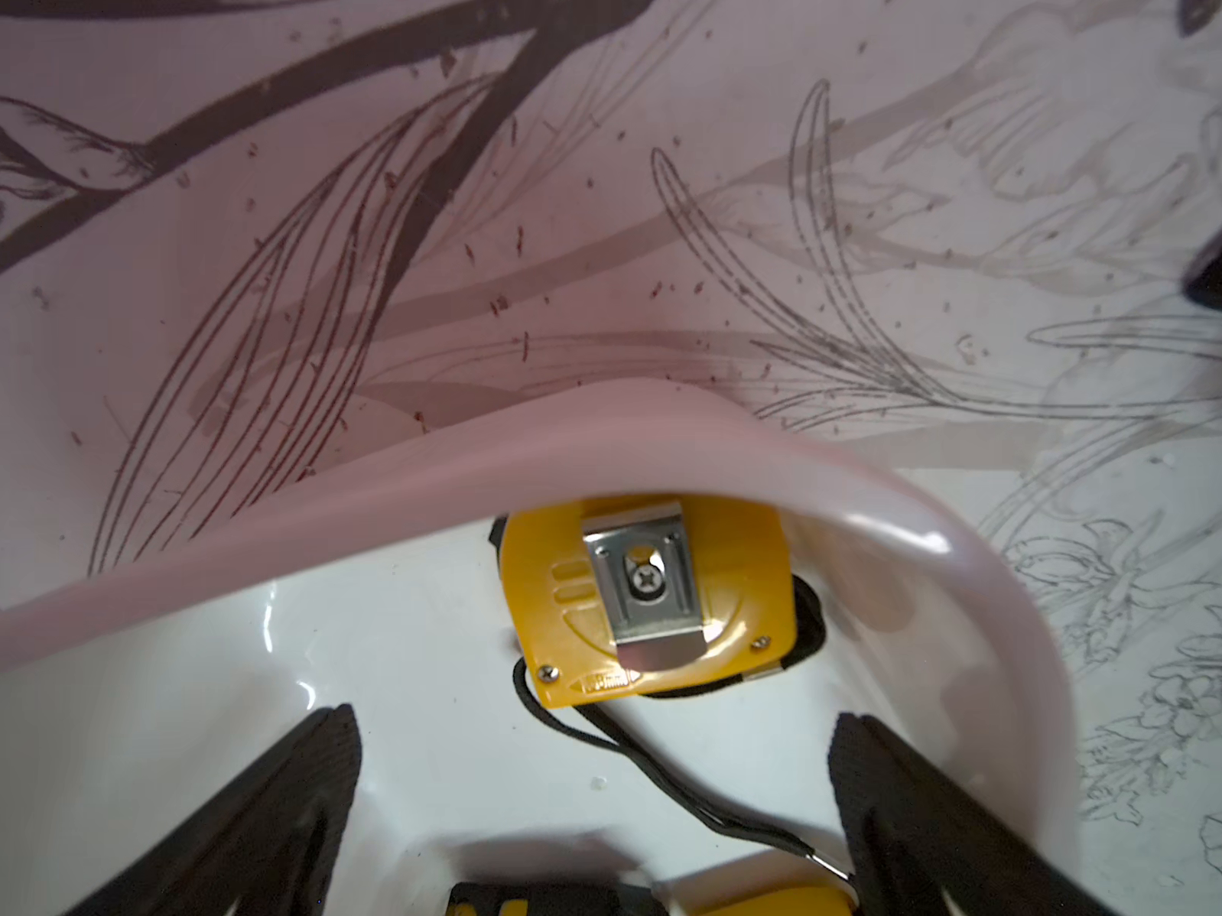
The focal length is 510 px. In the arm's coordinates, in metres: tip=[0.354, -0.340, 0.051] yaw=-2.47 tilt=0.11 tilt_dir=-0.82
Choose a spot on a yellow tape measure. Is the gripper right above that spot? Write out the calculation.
Yellow tape measure: at (651, 597)
Spot straight below the gripper: (601, 687)
Offset right in the image ~ 0.009 m
Offset up in the image ~ 0.022 m
Image right, in the arm's axes = (cos(yaw), sin(yaw)) = (cos(-2.47), sin(-2.47)) = (-0.783, -0.622)
Image up, in the arm's axes = (-sin(yaw), cos(yaw)) = (0.622, -0.783)
Move = offset right * image right + offset up * image up = 0.009 * (-0.783, -0.622) + 0.022 * (0.622, -0.783) = (0.007, -0.023) m
Goal = tip + move = (0.354, -0.340) + (0.007, -0.023) = (0.361, -0.363) m
Length of the move = sqrt(0.007**2 + (-0.023)**2) = 0.024 m
Lined up (within 0.02 m)? 0.024 >= 0.02, so no
